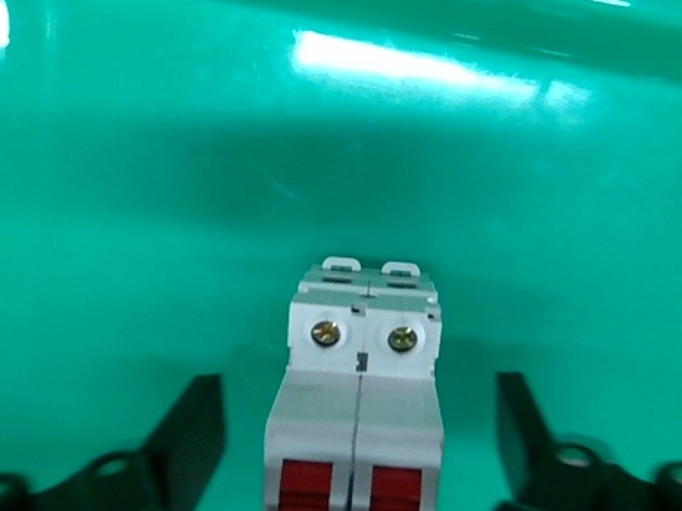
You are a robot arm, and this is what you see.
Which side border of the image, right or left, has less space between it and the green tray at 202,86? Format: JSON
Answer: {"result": "left"}
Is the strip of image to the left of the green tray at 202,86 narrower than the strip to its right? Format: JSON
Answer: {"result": "yes"}
